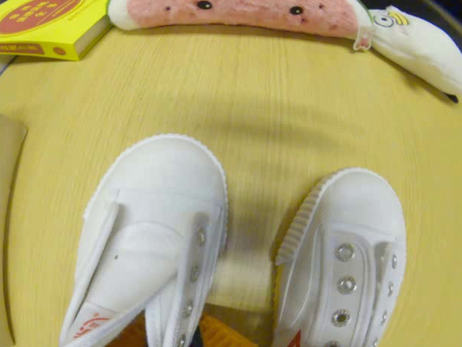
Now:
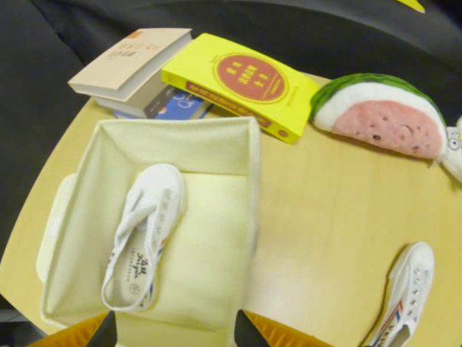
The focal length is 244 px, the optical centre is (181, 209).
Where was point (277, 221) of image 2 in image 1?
[31, 173]
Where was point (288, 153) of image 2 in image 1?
[72, 74]
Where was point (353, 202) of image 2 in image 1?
[167, 110]
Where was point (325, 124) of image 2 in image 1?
[120, 18]
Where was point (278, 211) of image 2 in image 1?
[34, 157]
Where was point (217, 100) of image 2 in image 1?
out of view
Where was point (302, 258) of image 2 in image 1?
[60, 228]
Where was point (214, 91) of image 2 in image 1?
out of view
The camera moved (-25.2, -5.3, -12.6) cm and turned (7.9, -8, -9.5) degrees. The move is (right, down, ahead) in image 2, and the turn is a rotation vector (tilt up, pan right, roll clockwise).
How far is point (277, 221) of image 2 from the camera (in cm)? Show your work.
Match in image 1: (31, 173)
Lens distortion: too large to triangulate
Estimated depth ≈ 34.6 cm
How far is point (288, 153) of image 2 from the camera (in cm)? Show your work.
Match in image 1: (72, 74)
Lens distortion: too large to triangulate
Estimated depth ≈ 38.2 cm
